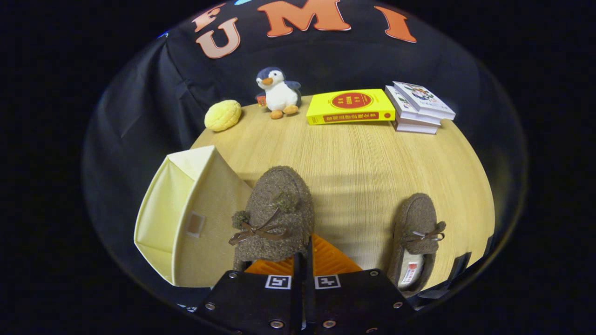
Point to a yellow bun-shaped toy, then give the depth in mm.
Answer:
(223, 115), 506 mm

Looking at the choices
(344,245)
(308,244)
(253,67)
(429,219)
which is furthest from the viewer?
(253,67)

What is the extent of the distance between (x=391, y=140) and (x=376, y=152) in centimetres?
7.4

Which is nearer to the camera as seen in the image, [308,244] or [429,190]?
[308,244]

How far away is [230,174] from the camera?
0.805 feet

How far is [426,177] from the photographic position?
0.886ft

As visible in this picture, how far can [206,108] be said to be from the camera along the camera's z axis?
33.94 inches

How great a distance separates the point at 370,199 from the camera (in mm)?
280

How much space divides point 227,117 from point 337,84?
0.518 m

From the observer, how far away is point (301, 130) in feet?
1.487

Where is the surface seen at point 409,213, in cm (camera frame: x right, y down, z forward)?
(17.0, 7.3, 19.2)

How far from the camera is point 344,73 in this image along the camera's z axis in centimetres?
52.1

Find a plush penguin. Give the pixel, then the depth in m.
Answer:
(278,93), 0.468 m

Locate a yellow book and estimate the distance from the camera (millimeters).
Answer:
[350,106], 404 millimeters

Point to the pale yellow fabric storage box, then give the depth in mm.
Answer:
(186, 218), 143 mm

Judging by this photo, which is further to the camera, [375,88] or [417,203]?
[375,88]

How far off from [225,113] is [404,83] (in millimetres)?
745

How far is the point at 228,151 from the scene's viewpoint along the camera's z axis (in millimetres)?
478

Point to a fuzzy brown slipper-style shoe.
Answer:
[274, 214]

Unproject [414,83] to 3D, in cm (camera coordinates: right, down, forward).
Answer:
(50.6, -47.0, 42.5)

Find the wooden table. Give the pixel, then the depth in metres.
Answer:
(363, 157), 0.341 metres

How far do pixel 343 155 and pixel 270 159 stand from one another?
0.639 ft

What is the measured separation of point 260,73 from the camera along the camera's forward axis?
0.412 meters
